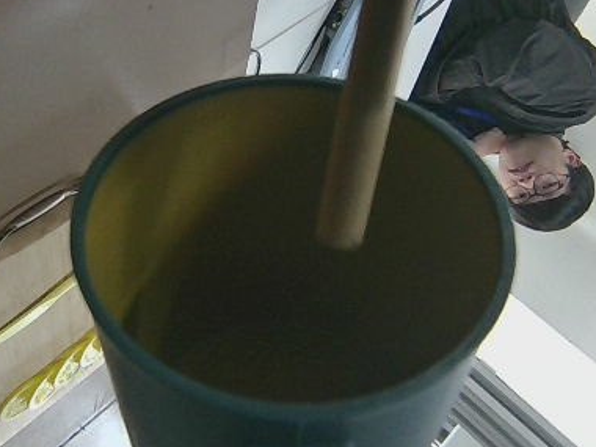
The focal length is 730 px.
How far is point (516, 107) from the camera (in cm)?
160.7
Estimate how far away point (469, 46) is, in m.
1.553
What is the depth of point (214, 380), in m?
0.201
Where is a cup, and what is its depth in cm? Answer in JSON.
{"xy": [289, 370], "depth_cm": 20.1}
